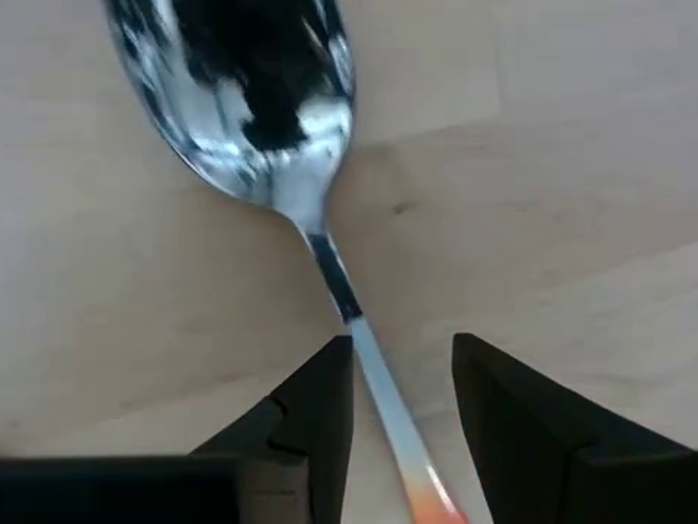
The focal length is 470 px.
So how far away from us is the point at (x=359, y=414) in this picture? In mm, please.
The depth is 122 mm.
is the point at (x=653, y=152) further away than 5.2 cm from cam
yes
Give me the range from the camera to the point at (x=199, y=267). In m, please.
Around 0.108 m.
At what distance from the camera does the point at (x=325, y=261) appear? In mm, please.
108 mm.
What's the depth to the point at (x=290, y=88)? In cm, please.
9.4 cm from the camera.
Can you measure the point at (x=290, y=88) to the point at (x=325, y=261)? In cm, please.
3.8 cm
